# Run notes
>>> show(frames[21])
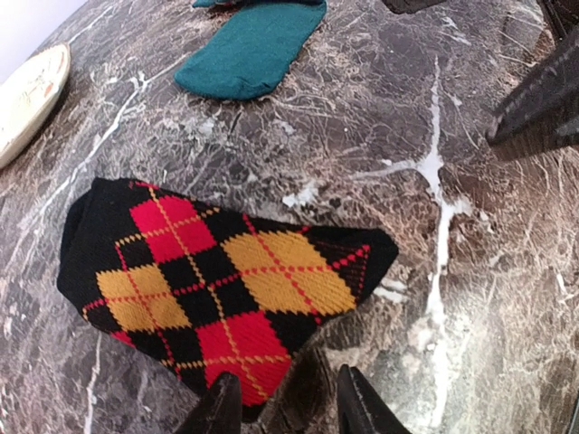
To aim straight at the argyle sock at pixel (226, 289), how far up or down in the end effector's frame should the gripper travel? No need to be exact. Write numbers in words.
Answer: up one centimetre
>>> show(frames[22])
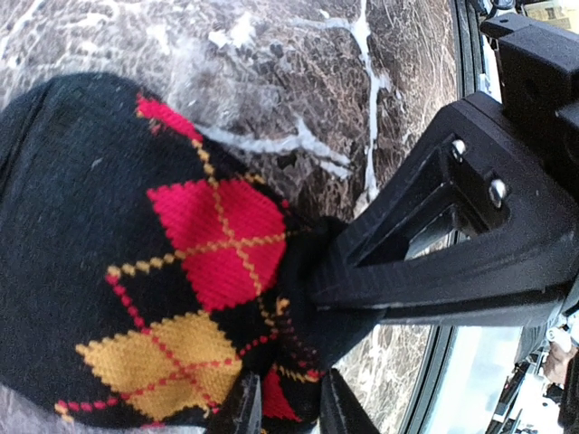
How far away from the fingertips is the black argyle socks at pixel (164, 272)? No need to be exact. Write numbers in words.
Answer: five centimetres
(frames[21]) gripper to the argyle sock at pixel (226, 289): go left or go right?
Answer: left
